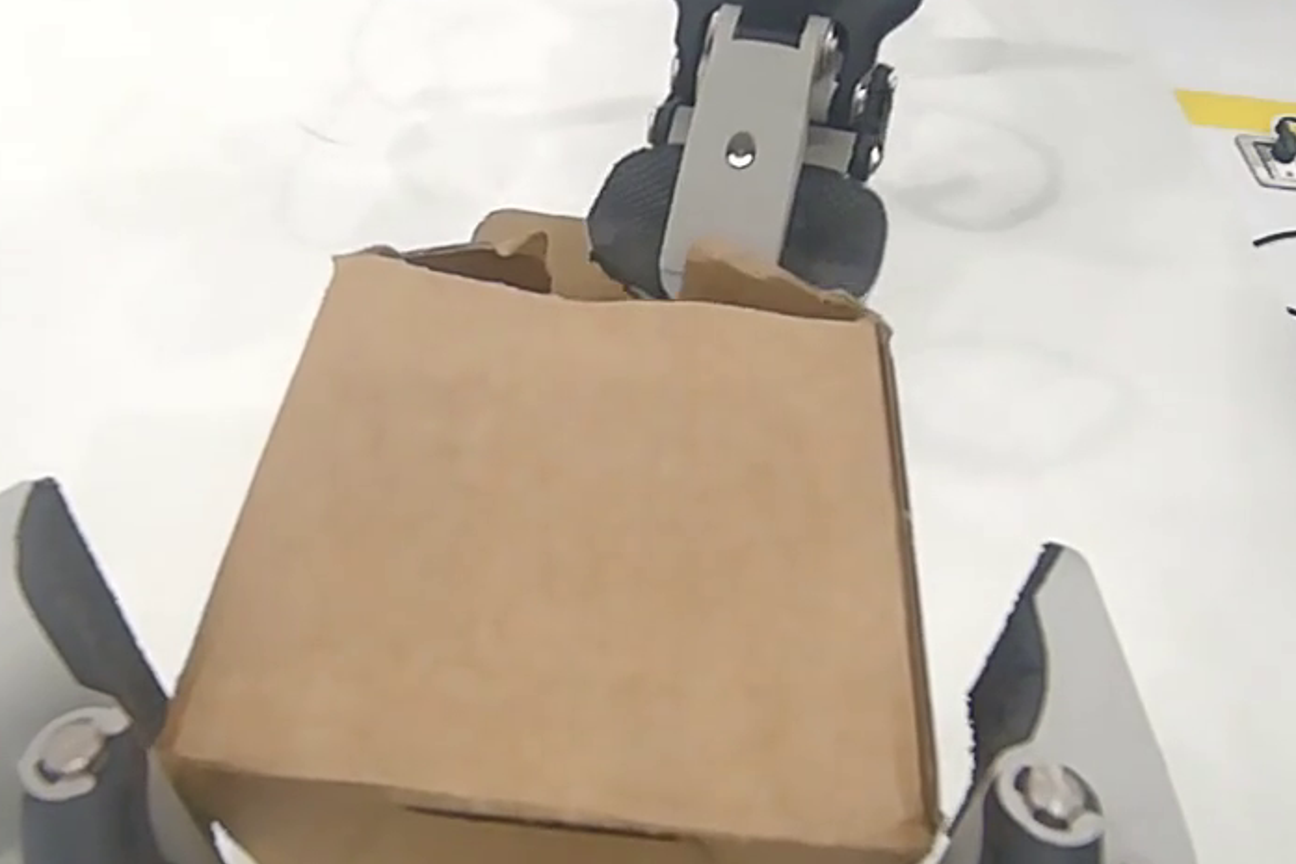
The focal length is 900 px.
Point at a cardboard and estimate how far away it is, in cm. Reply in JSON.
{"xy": [556, 638], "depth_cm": 9.6}
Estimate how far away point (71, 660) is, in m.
0.087
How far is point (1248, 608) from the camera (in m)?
0.200
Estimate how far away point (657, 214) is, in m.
0.177
